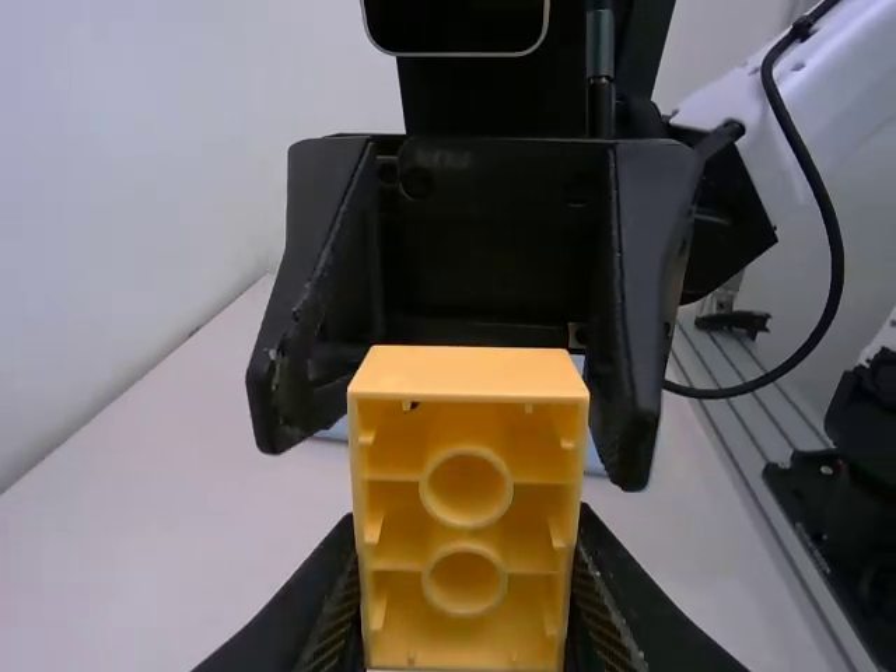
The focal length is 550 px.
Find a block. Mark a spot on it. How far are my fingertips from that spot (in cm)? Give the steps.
Where the fingertips would meet: pixel (462, 539), depth ≈ 9.5 cm
Block: pixel (468, 437), depth ≈ 7.8 cm
Forward = object depth − fingertip depth = 7.8 − 9.5 = -1.7 cm
Right of the fingertips ≈ 0.1 cm
Down from the fingertips ≈ -2.1 cm
Total distance = √(forward² + right² + down²) = √((-1.7)² + 0.1² + (-2.1)²) = 2.7 cm
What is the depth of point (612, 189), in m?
0.116
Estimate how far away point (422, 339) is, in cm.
15.3
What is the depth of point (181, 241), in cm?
72.0
